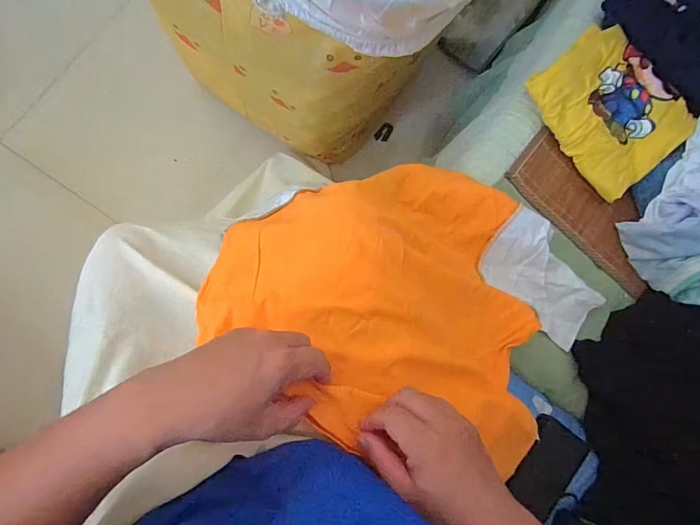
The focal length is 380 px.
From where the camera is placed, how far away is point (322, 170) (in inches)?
36.90

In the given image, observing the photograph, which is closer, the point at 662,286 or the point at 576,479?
the point at 576,479

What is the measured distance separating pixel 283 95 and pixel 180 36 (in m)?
0.210

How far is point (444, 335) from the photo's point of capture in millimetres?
403

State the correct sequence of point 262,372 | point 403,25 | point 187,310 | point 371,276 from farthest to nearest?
point 403,25 → point 187,310 → point 371,276 → point 262,372

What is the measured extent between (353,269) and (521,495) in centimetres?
36.6

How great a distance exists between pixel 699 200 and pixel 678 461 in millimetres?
340

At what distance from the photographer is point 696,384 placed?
19.80 inches

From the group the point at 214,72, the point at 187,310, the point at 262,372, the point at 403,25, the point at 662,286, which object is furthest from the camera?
the point at 214,72

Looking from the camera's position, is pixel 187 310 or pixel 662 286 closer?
pixel 187 310

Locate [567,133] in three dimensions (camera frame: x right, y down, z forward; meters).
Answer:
(0.311, -0.184, 0.544)

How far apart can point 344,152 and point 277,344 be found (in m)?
0.693

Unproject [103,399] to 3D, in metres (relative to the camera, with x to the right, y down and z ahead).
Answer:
(-0.159, 0.088, 0.246)

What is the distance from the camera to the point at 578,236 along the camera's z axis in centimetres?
54.9

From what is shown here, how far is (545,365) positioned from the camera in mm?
535

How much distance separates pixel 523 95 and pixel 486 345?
389 millimetres

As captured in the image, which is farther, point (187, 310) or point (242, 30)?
point (242, 30)

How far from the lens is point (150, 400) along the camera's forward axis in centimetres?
23.9

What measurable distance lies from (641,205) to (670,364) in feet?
0.741

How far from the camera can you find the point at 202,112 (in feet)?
3.793

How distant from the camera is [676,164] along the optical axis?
537 mm

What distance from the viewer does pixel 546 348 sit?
53.4 centimetres

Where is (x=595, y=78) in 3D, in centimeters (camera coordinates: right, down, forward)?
(35.5, -26.6, 55.2)
